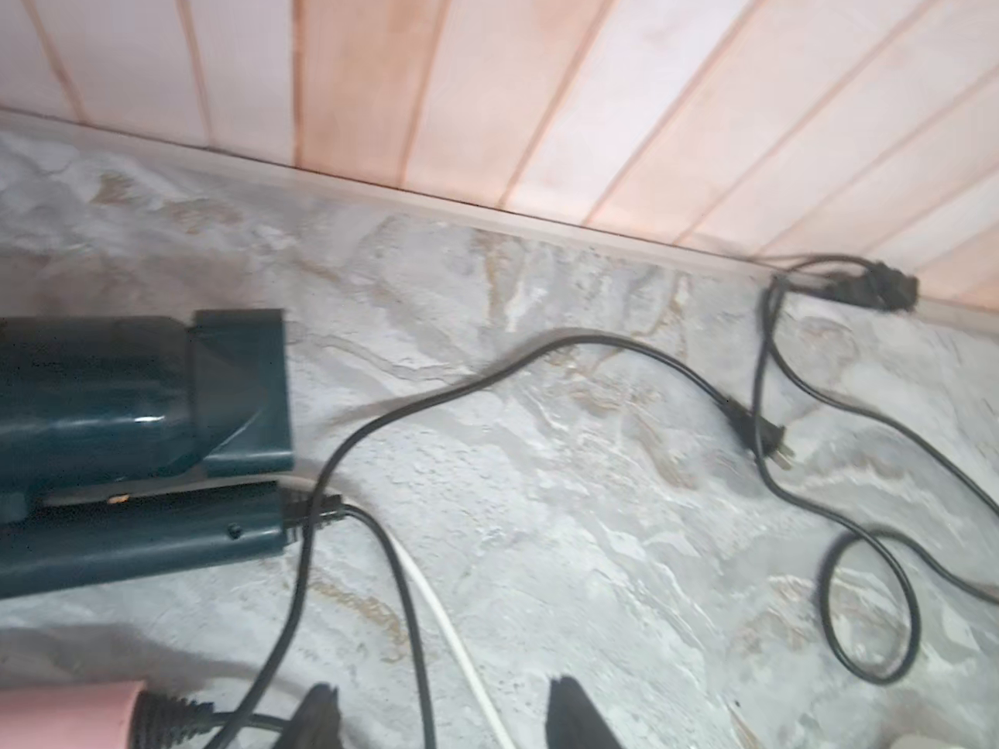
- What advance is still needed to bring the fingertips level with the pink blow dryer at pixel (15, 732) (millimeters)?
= 55
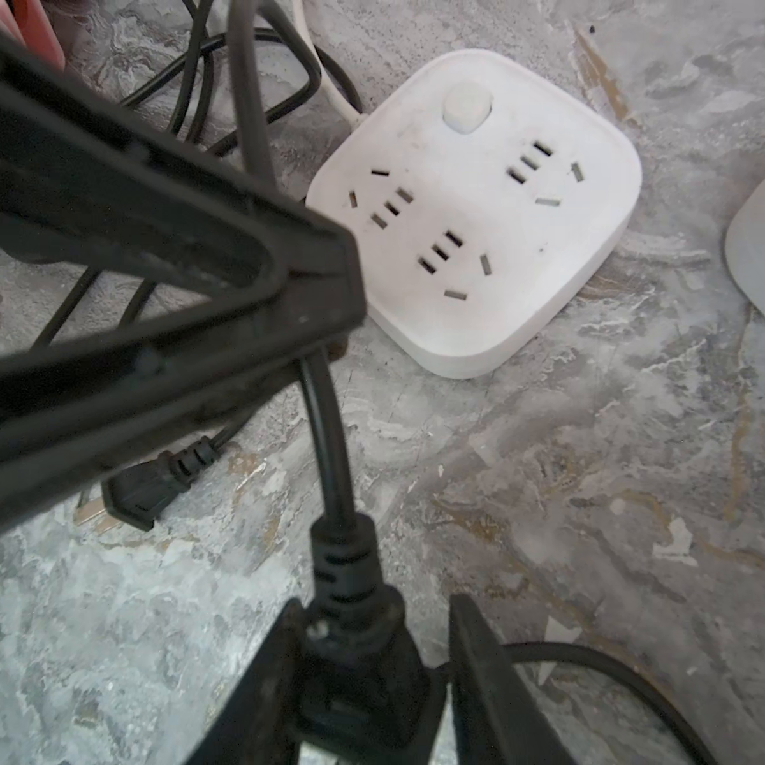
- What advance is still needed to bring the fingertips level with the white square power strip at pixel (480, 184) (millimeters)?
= 98
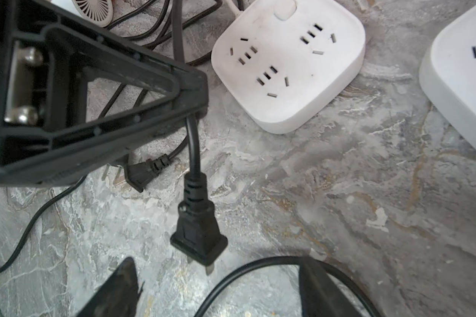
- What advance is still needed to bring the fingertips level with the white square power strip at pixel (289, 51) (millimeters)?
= 131
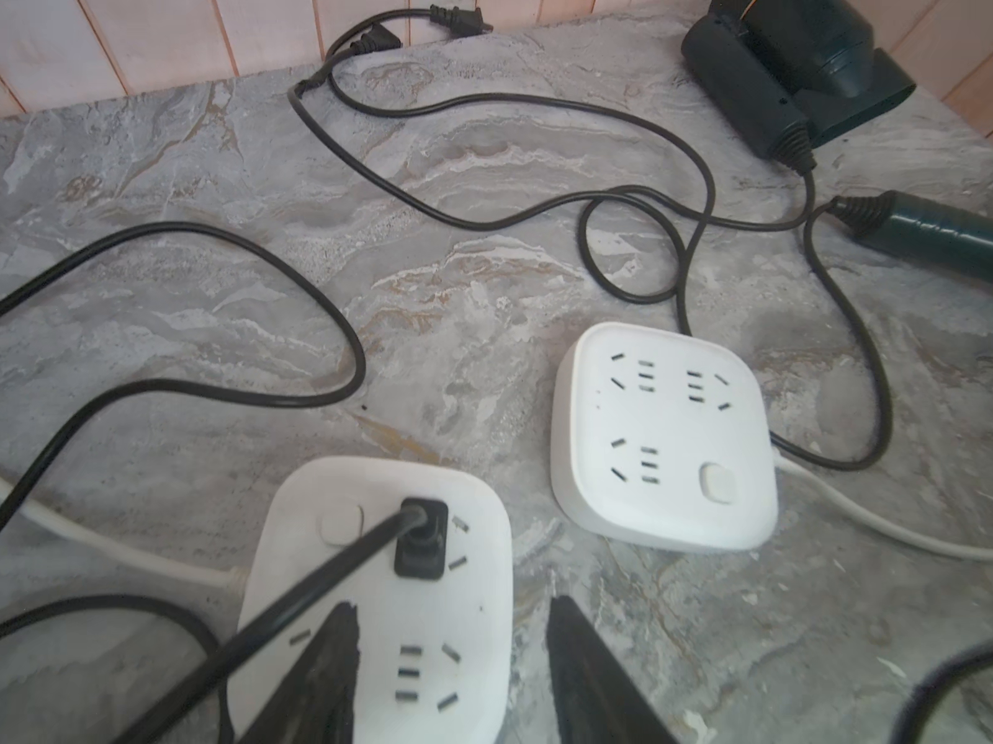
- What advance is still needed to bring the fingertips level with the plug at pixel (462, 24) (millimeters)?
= 378
